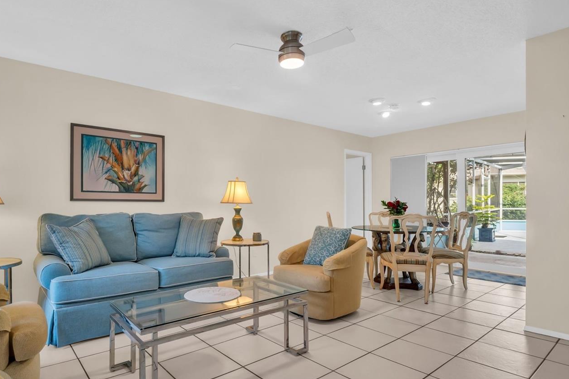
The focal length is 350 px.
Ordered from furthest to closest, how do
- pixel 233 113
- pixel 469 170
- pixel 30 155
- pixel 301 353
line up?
1. pixel 469 170
2. pixel 233 113
3. pixel 30 155
4. pixel 301 353

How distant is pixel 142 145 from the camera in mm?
3961

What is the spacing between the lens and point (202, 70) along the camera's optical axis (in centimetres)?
354

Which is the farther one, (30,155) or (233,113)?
(233,113)

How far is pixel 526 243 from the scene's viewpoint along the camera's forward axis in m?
3.18

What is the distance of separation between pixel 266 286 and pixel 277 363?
57 centimetres

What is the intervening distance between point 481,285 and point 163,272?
416 centimetres

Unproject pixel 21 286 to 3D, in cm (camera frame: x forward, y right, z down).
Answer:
(306, -252, 92)

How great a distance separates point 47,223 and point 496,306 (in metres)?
4.64

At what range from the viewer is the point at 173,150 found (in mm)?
4249

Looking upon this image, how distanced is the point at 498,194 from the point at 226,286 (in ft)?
16.9

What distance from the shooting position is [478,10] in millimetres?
2688

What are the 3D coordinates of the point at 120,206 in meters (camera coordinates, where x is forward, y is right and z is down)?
(3.80, -1.89, 0.20)

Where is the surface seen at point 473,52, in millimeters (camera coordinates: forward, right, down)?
(3396, 1704, -1247)

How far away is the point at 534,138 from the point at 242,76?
9.07ft

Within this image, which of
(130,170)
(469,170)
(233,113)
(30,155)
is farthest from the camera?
(469,170)

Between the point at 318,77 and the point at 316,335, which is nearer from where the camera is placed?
the point at 316,335

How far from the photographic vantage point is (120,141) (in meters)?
3.79

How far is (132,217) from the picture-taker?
3.64 meters

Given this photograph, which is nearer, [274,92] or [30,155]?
[30,155]

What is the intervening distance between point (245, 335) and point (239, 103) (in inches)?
122

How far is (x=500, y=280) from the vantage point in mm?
5159

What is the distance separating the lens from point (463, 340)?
9.41ft
